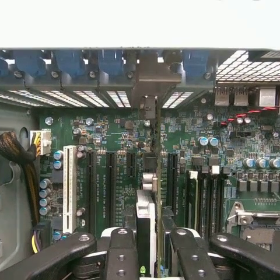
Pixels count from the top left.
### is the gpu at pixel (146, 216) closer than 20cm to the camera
Yes.

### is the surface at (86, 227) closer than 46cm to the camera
Yes.

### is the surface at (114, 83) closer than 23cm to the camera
Yes.

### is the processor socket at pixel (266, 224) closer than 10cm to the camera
No.

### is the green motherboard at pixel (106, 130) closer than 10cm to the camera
No.

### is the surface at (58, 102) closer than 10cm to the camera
No.

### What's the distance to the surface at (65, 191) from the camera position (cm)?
Roughly 22.3cm.

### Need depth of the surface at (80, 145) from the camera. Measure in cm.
Roughly 23.1cm.

